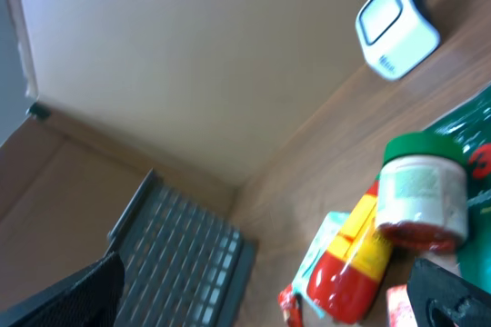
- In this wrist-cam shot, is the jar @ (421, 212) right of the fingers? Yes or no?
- yes
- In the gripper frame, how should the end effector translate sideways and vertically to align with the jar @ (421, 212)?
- 11.4 centimetres right, then 5.2 centimetres down
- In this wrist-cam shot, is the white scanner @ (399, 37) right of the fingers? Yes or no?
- yes
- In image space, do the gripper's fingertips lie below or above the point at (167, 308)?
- above
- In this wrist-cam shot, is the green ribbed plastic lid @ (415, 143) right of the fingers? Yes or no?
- yes
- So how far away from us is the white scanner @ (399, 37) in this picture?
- about 40.4 centimetres
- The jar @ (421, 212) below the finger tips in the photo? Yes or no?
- no
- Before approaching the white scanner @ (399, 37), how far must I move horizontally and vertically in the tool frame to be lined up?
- 18.1 centimetres right, then 6.0 centimetres up
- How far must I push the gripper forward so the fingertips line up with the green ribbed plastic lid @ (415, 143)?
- about 15.6 centimetres
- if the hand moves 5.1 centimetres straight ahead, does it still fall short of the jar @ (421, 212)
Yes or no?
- yes
